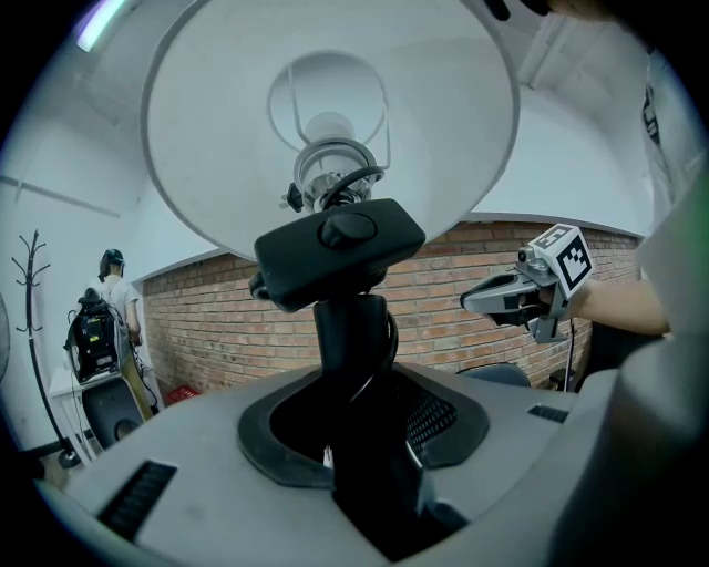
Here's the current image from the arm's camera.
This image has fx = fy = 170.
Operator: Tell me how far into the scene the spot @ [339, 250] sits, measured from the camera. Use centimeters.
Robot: 7.8
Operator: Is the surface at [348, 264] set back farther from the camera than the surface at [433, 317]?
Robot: No
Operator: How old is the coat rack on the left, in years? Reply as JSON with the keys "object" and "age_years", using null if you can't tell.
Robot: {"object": "coat rack", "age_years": null}
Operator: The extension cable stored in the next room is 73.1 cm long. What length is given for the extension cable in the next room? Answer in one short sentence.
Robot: The extension cable is 73.1 cm long.
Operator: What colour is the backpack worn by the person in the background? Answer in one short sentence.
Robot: The backpack is black.
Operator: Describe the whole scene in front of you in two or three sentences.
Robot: A fisheye view shows an indoor room with pale upper walls and a brick section below, with a large round lampshade tilted towards you above a dark mechanical part. On the right, an arm reaches in with a gripper device that carries a black-and-white square marker. On the left, a person wearing a backpack stands near a coat rack, facing away.
